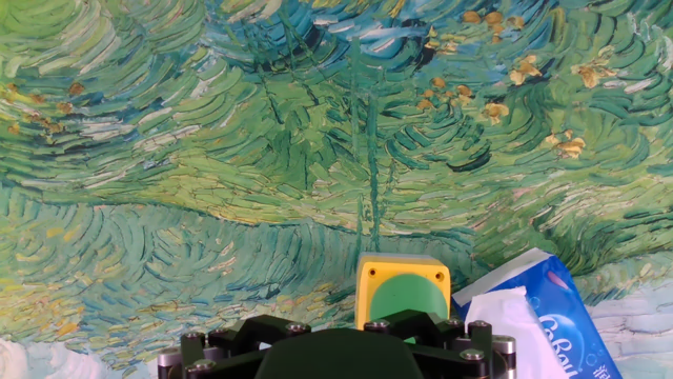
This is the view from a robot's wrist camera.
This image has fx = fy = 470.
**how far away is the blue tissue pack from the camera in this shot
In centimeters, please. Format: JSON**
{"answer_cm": 39.9}

